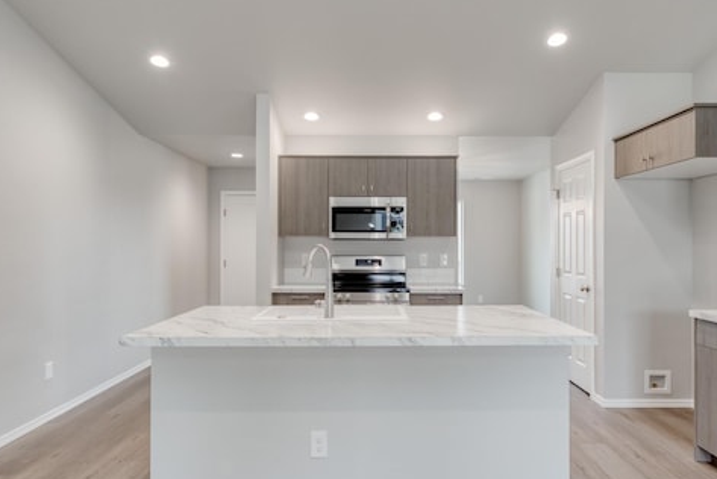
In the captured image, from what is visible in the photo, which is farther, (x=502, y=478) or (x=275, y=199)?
(x=275, y=199)

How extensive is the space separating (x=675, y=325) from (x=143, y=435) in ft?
13.5

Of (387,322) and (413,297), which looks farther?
(413,297)

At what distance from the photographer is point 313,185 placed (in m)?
4.88

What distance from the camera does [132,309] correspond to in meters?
4.91

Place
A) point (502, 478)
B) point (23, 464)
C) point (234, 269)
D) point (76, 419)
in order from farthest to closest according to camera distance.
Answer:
1. point (234, 269)
2. point (76, 419)
3. point (23, 464)
4. point (502, 478)

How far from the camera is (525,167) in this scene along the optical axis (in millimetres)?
6722

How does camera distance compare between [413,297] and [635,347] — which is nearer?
[635,347]

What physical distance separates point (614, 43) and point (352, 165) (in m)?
2.53

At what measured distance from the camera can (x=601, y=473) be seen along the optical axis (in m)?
2.66

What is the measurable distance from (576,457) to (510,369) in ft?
3.98

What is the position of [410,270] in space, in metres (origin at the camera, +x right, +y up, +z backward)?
(0.58, -0.34, -5.25)

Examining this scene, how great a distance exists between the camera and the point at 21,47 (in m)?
3.41

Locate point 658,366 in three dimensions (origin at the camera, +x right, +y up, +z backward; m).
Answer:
(2.44, -1.03, -3.78)

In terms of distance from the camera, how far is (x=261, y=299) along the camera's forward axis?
172 inches

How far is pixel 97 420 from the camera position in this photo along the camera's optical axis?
11.9ft

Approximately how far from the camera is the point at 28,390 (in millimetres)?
3466

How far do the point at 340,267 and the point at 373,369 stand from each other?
292 cm

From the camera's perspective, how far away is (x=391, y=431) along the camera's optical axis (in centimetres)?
221

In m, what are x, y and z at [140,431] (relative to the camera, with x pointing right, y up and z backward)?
(-1.52, -1.34, -3.40)

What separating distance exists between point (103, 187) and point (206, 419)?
3.02 m

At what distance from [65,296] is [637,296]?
15.1 ft

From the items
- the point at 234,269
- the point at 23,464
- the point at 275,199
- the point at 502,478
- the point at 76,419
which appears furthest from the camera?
the point at 234,269
